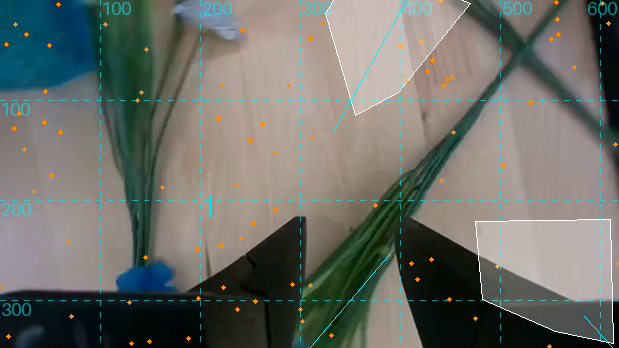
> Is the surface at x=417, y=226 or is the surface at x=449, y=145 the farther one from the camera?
The surface at x=449, y=145.
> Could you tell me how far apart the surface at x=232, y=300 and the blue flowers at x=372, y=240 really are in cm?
About 13.2 cm.
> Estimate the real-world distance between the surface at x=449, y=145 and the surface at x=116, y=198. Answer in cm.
About 19.8 cm.
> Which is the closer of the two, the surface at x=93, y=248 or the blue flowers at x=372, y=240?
The blue flowers at x=372, y=240.
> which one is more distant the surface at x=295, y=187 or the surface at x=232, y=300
The surface at x=295, y=187.
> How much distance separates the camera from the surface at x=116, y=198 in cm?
About 19.1 cm.
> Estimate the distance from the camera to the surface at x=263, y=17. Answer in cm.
About 18.0 cm.
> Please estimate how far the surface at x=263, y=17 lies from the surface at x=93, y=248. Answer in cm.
About 17.5 cm.
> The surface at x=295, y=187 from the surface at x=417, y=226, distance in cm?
About 9.6 cm.
